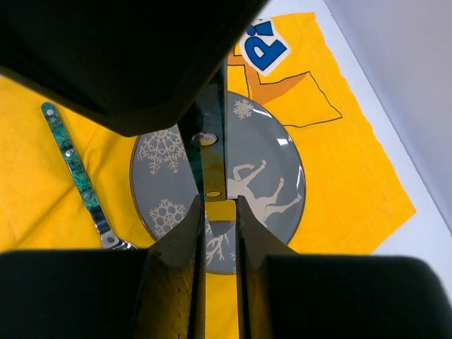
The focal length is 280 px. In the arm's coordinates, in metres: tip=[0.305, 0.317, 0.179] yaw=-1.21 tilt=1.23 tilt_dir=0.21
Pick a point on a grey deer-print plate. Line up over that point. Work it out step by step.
Grey deer-print plate: at (265, 173)
Going straight down, the gripper lands at: (163, 229)
Offset right in the image ≈ 0.122 m
Offset up in the image ≈ 0.076 m
Image right, in the arm's axes = (cos(yaw), sin(yaw)) = (cos(-1.21), sin(-1.21)) = (0.353, -0.936)
Image up, in the arm's axes = (-sin(yaw), cos(yaw)) = (0.936, 0.353)
Move = offset right × image right + offset up × image up = 0.122 × (0.353, -0.936) + 0.076 × (0.936, 0.353) = (0.114, -0.087) m
New position = tip + move = (0.305, 0.317) + (0.114, -0.087) = (0.419, 0.230) m
Length of the move = √(0.114² + (-0.087)²) = 0.143 m
Already lined up (within 0.02 m)? 0.143 ≥ 0.02, so no
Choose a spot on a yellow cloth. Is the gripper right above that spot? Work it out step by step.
Yellow cloth: at (357, 199)
Going straight down, the gripper lands at: (163, 229)
Offset right in the image ≈ 0.281 m
Offset up in the image ≈ 0.059 m
Image right, in the arm's axes = (cos(yaw), sin(yaw)) = (cos(-1.21), sin(-1.21)) = (0.353, -0.936)
Image up, in the arm's axes = (-sin(yaw), cos(yaw)) = (0.936, 0.353)
Move = offset right × image right + offset up × image up = 0.281 × (0.353, -0.936) + 0.059 × (0.936, 0.353) = (0.154, -0.242) m
New position = tip + move = (0.305, 0.317) + (0.154, -0.242) = (0.459, 0.075) m
Length of the move = √(0.154² + (-0.242)²) = 0.287 m
Lined up (within 0.02 m)? 0.287 ≥ 0.02, so no
